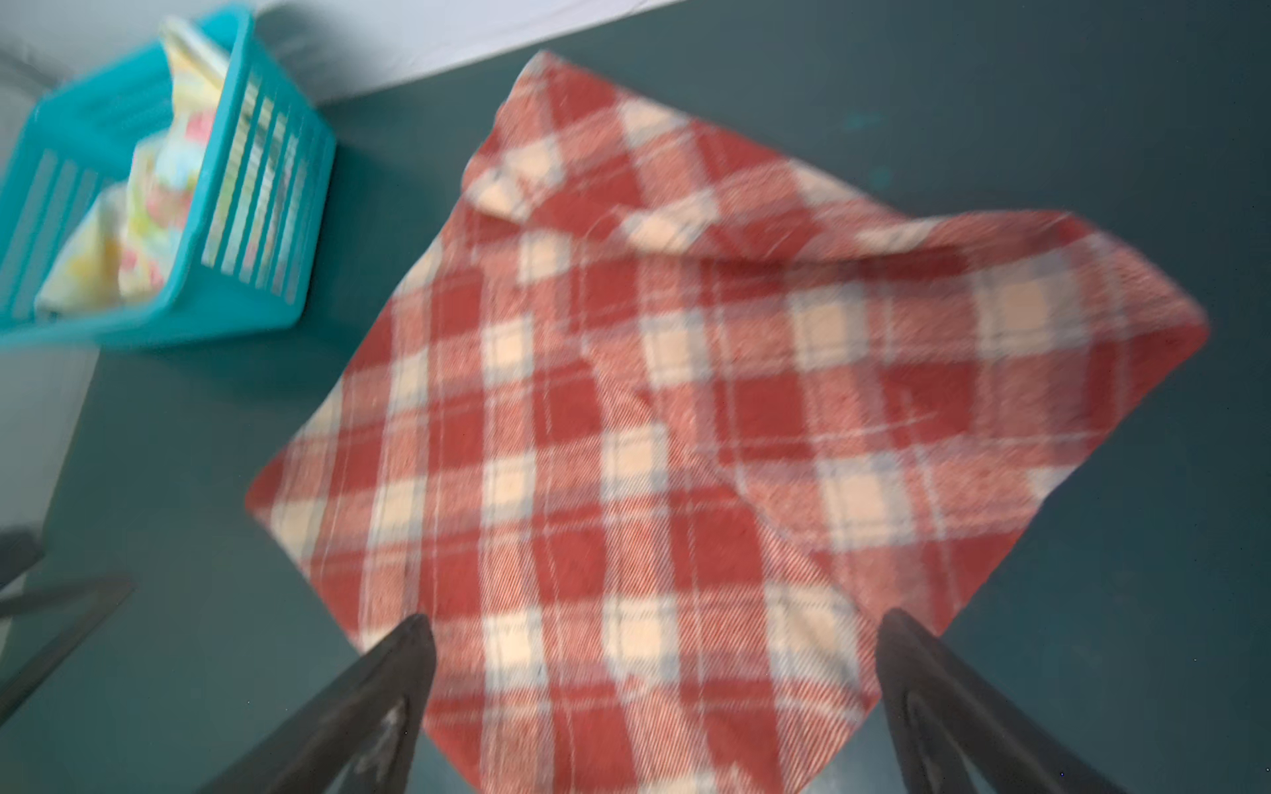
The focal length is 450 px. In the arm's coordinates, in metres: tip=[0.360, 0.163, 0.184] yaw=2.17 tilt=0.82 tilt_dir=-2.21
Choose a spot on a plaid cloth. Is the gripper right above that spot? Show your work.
Plaid cloth: at (708, 411)
Going straight down, the gripper lands at: (747, 571)
Error right in the image ~ -0.017 m
Error up in the image ~ 0.085 m
Image right, in the arm's axes = (cos(yaw), sin(yaw)) = (cos(2.17), sin(2.17)) = (-0.564, 0.826)
Image up, in the arm's axes = (-sin(yaw), cos(yaw)) = (-0.826, -0.564)
Move = error right * image right + error up * image up = -0.017 * (-0.564, 0.826) + 0.085 * (-0.826, -0.564) = (-0.061, -0.062) m
New position = tip + move = (0.360, 0.163) + (-0.061, -0.062) = (0.299, 0.101) m
Distance to move = sqrt((-0.061)**2 + (-0.062)**2) = 0.087 m
Lined up (within 0.02 m)? 0.087 >= 0.02, so no
